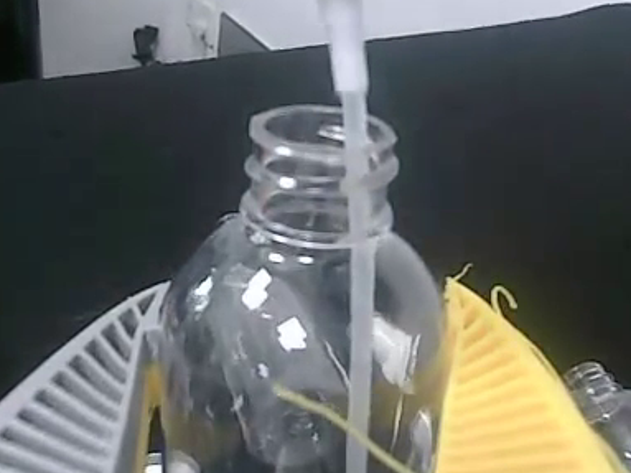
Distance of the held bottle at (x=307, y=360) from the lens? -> 10.2 cm
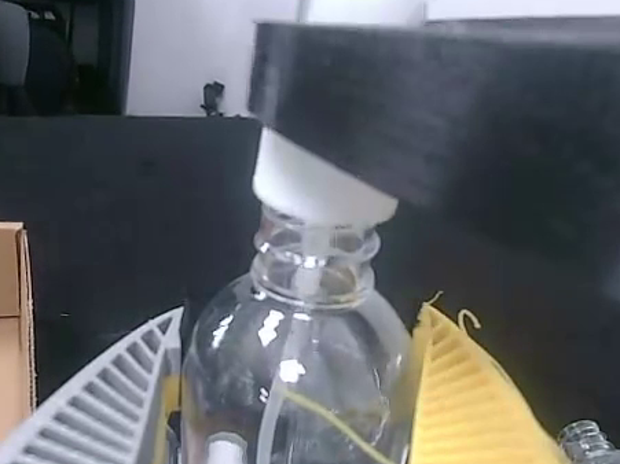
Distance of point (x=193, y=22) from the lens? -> 155.8 cm
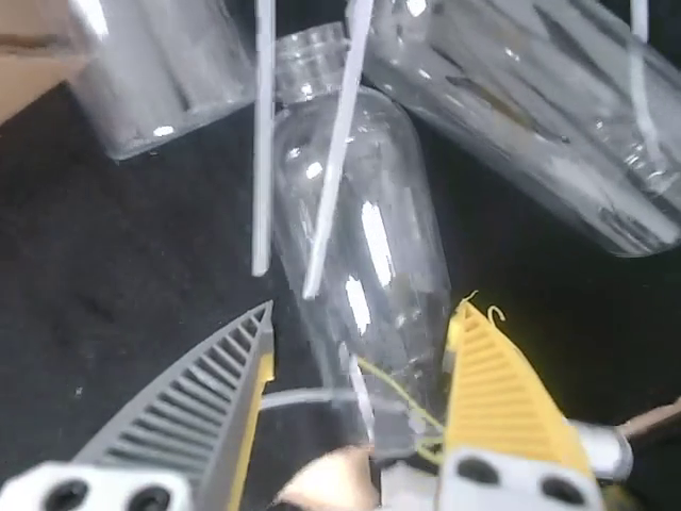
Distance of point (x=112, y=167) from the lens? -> 15.5 cm
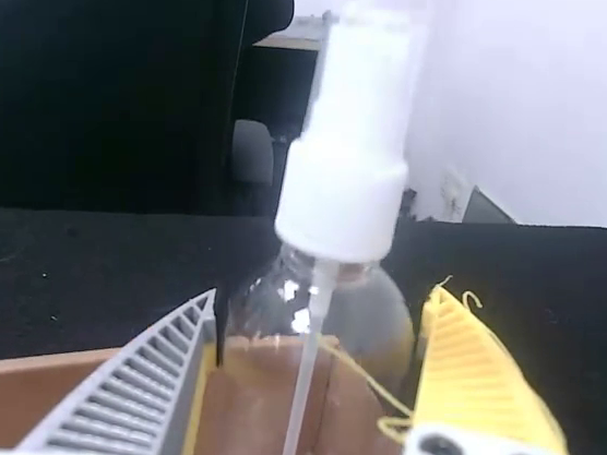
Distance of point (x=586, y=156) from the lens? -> 90.8 cm
